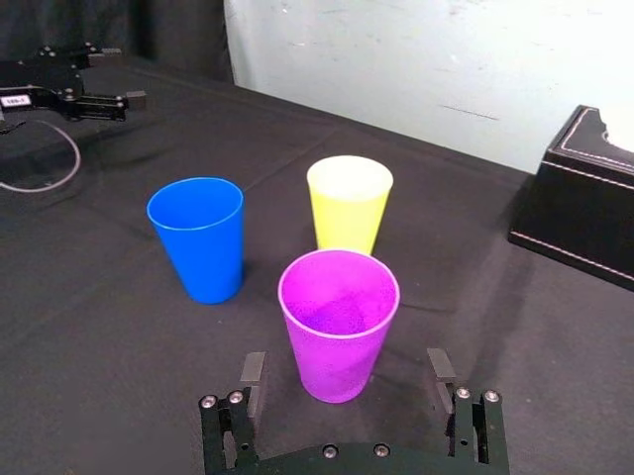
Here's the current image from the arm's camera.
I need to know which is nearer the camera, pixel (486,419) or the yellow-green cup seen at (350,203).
pixel (486,419)
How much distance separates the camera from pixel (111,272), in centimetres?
about 32.5 centimetres
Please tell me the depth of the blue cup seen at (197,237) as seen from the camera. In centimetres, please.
about 24.7 centimetres
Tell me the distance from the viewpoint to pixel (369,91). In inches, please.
about 32.7 inches
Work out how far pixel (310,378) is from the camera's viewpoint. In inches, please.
about 8.9 inches
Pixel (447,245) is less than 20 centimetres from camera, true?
no
